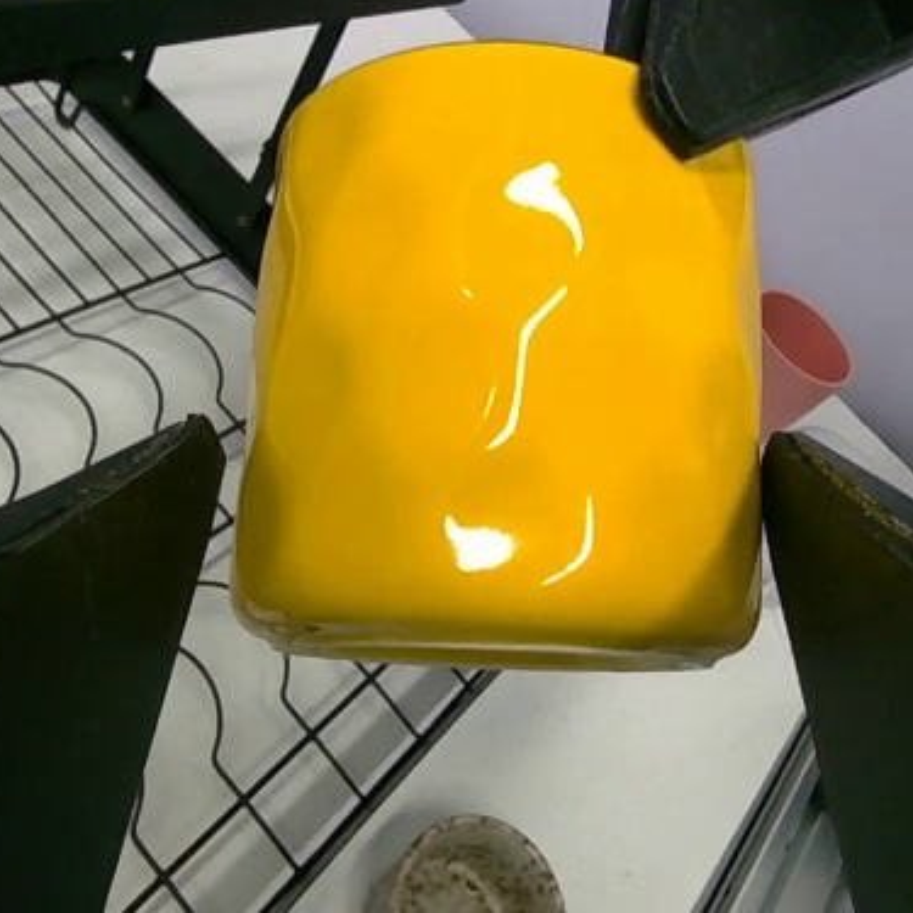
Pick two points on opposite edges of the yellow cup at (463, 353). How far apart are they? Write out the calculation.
Physical size ≈ 7.5 cm
Edges: (256, 349), (758, 361)
Apparent size = sqrt((758 - 256)^2 + (361 - 349)^2) = 502 px
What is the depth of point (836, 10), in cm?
17.5
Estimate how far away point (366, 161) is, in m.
0.137
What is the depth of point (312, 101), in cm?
15.0
